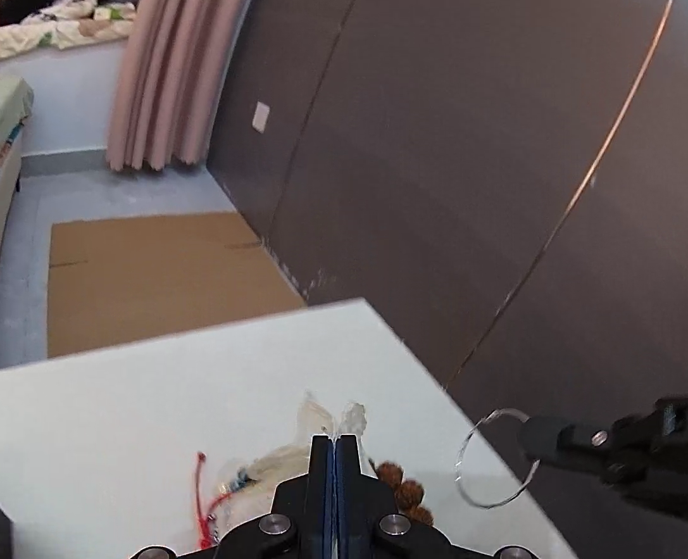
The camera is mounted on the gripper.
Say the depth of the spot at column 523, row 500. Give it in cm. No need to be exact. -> Close to 23 cm.
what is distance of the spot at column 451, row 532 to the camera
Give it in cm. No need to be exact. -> Maybe 20 cm.
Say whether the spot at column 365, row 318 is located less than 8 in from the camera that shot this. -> No
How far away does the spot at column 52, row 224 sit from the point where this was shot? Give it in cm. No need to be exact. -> Depth: 100 cm.
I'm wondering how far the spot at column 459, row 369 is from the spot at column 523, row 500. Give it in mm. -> ~478 mm
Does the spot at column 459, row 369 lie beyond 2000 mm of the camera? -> No
